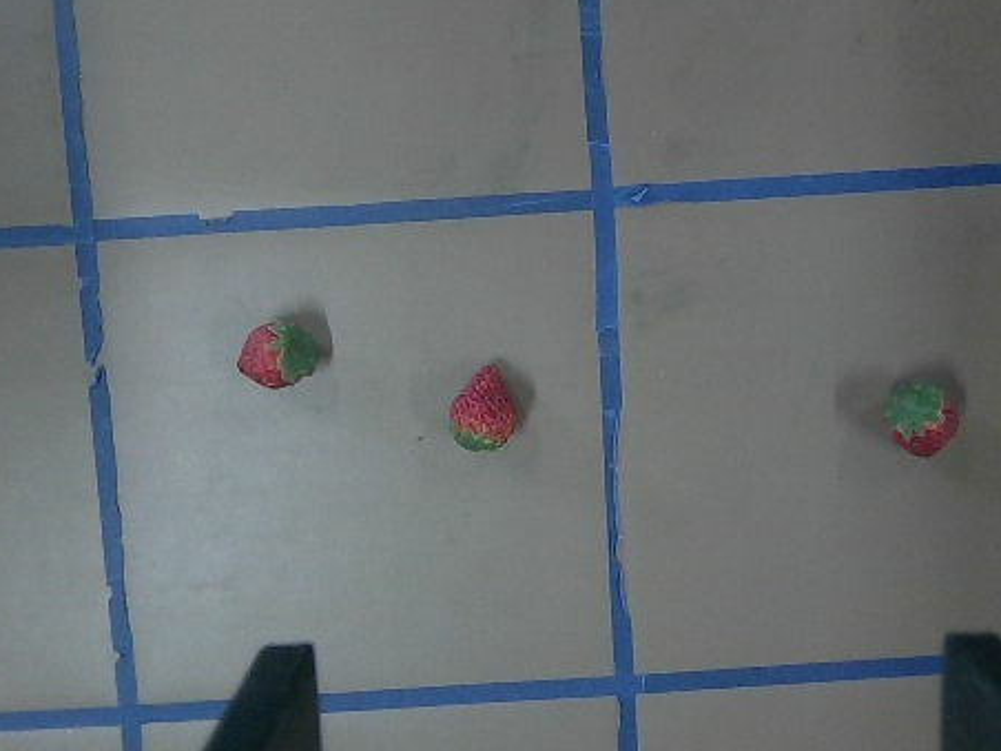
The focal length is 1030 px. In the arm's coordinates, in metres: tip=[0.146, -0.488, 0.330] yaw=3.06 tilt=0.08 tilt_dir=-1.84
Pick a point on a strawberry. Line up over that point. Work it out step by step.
Strawberry: at (481, 413)
Going straight down, the gripper lands at: (569, 397)
Gap right in the image: about -0.040 m
Gap up in the image: about -0.003 m
Image right, in the arm's axes = (cos(yaw), sin(yaw)) = (cos(3.06), sin(3.06)) = (-0.997, 0.082)
Image up, in the arm's axes = (-sin(yaw), cos(yaw)) = (-0.082, -0.997)
Move = gap right * image right + gap up * image up = -0.040 * (-0.997, 0.082) + (-0.003) * (-0.082, -0.997) = (0.040, 0.000) m
Target = tip + move = (0.146, -0.488) + (0.040, 0.000) = (0.186, -0.488) m
Distance to move = sqrt(0.040^2 + 0.000^2) = 0.040 m
Lined up to begin with (within 0.02 m)? 0.040 >= 0.02, so no
